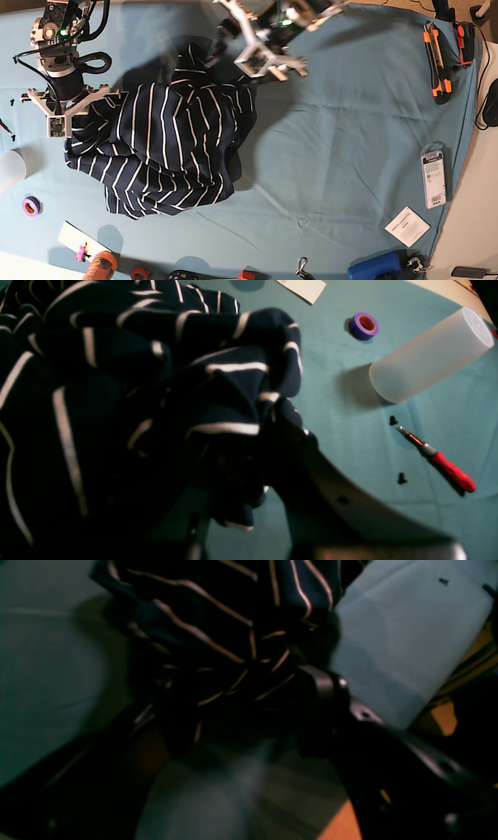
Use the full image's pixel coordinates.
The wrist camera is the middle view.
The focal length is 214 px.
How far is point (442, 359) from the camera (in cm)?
26.7
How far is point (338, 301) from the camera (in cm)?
39.5
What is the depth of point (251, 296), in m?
0.326
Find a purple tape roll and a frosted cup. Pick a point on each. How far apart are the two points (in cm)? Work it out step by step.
Purple tape roll: at (363, 323), depth ~ 38.3 cm
Frosted cup: at (428, 358), depth ~ 27.7 cm
Offset across the image ~ 9.7 cm
Depth offset = 38.3 - 27.7 = 10.6 cm
Straight-line distance = sqrt(offset across the image**2 + depth offset**2) = sqrt(9.7**2 + 10.6**2) = 14.4 cm
